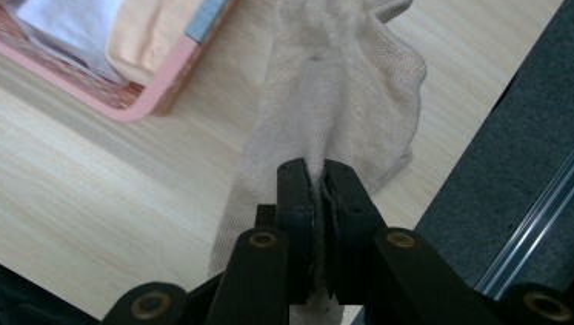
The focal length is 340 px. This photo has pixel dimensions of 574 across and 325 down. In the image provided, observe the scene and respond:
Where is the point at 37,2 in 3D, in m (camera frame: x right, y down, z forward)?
(-0.176, -0.113, 0.233)

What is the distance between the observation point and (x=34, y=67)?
192 mm

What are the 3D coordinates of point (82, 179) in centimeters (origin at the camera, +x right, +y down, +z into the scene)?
(-17.3, 1.4, 28.0)

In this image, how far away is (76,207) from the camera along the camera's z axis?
0.280 m

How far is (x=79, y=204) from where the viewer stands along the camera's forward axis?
28.0cm

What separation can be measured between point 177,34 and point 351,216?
0.771 ft

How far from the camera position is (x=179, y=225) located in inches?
11.31

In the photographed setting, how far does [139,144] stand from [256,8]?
5.95 inches

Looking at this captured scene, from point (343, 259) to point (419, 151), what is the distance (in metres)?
0.245

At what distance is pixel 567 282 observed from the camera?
3.357 feet

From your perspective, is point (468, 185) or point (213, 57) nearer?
point (213, 57)

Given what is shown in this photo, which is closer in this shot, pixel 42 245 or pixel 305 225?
pixel 305 225

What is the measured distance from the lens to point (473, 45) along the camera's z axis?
0.298m

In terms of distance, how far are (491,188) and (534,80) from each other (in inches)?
13.20

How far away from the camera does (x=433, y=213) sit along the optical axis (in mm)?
981

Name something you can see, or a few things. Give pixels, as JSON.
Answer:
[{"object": "beige sock", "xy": [342, 97]}]

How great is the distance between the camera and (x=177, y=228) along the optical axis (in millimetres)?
287

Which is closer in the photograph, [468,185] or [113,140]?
[113,140]
